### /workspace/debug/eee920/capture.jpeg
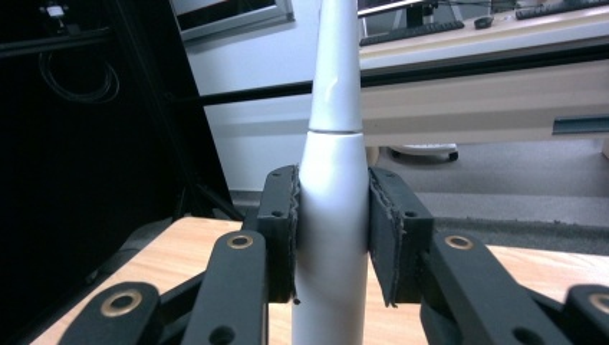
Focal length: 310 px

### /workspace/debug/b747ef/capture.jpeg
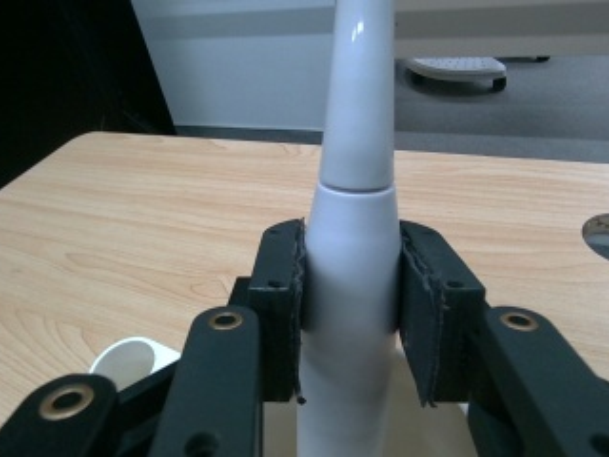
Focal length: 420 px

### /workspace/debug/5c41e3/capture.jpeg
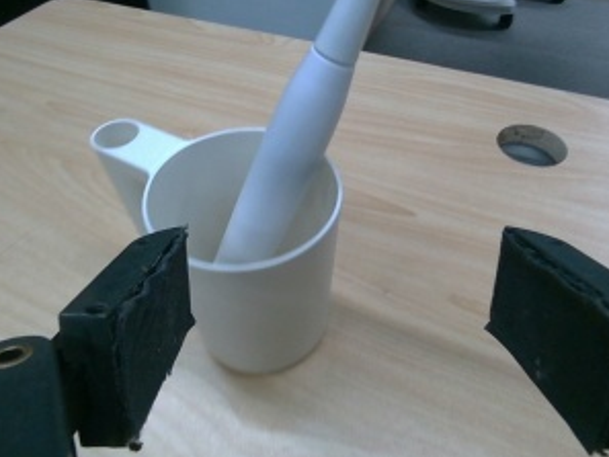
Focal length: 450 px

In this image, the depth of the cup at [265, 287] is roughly 0.16m.
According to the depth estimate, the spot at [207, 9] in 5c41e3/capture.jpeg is 1.54m from the camera.
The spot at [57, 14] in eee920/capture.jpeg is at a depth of 1.13m.
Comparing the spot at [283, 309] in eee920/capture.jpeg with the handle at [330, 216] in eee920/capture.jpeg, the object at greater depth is the spot at [283, 309] in eee920/capture.jpeg.
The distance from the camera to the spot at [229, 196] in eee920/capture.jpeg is 1.63m.
